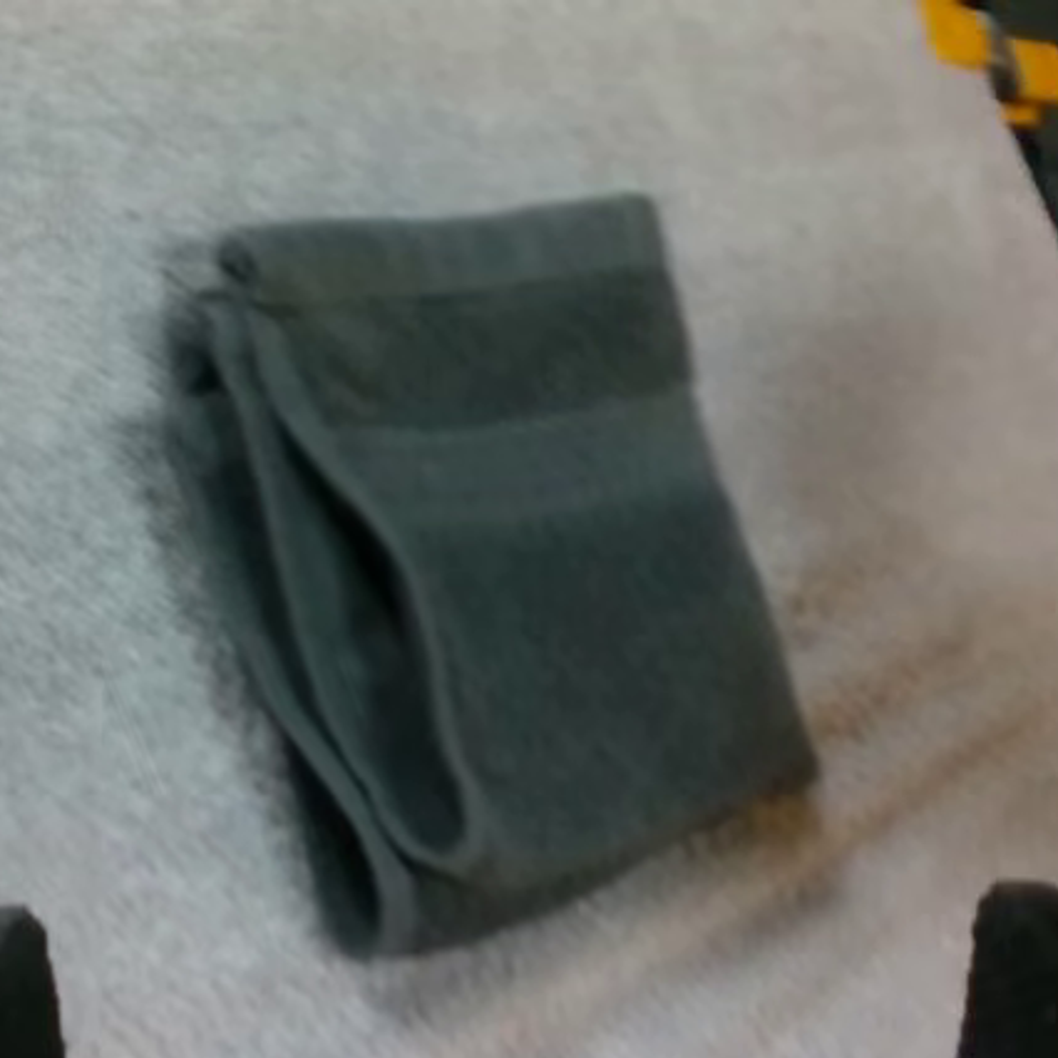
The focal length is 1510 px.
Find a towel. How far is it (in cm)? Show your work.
Location: (495, 550)
Endpoints: (385, 222), (577, 886)
Span in pixels = sqrt((577 - 385)**2 + (886 - 222)**2) = 691 px
Real span ~ 16.3 cm
Depth = focal length * real span / span in pixels = 1510 * 16.3 / 691 = 35.6 cm
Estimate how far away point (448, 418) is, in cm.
34.9
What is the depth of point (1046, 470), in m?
0.58
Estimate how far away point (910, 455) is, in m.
0.52
